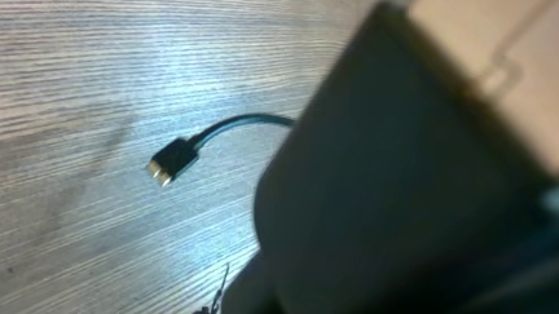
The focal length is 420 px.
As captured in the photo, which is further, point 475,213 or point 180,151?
point 180,151

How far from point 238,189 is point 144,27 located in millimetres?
142

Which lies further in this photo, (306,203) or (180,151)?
(180,151)

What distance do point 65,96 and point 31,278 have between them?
0.331 feet

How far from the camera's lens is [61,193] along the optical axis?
222mm

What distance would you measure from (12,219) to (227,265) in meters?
0.17

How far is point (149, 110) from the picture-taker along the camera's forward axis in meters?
0.26

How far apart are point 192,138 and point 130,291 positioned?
0.11 metres

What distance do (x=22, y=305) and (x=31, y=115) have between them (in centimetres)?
10.2

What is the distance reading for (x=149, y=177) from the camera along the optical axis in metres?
0.27

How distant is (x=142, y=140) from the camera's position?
0.857ft

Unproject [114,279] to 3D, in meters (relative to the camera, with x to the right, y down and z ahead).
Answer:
(-0.105, 0.078, 0.254)

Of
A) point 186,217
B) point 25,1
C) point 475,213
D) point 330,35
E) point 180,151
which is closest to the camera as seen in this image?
point 475,213

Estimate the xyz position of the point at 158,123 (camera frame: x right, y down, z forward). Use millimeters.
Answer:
(-79, -22, 269)

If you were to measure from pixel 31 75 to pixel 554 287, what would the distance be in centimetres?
23.0

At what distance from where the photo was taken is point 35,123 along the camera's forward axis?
0.21 meters

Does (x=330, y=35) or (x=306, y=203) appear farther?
(x=330, y=35)

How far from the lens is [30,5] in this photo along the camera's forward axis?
0.662 ft

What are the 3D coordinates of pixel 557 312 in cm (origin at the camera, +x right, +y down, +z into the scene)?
(2.5, 1.4, 3.9)

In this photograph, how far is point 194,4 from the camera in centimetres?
28.3

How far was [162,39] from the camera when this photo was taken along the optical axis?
10.45 inches

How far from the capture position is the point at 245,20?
32.2cm

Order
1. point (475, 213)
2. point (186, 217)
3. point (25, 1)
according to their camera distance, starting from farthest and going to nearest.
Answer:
point (186, 217) > point (25, 1) > point (475, 213)
